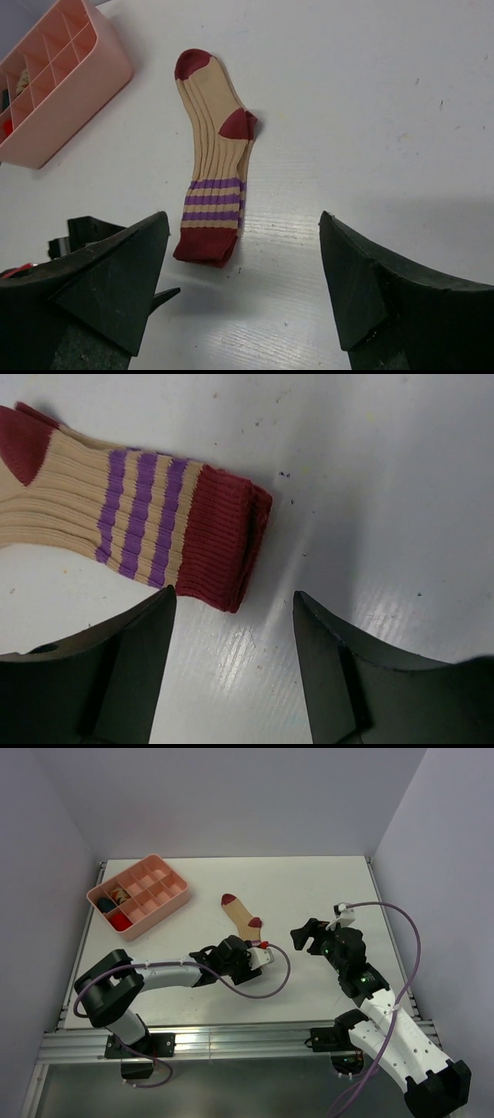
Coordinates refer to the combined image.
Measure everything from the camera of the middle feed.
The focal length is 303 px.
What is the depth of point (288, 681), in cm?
18.1
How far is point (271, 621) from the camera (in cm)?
18.0
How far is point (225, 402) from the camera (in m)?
0.176
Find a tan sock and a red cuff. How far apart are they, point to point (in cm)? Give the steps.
Tan sock: pixel (116, 513), depth ≈ 18.8 cm
Red cuff: pixel (220, 539), depth ≈ 16.8 cm
Gap across the image ≈ 6.9 cm
Depth gap = 18.8 - 16.8 = 2.0 cm
Distance = sqrt(gap across the image^2 + depth gap^2) = sqrt(6.9^2 + 2.0^2) = 7.2 cm
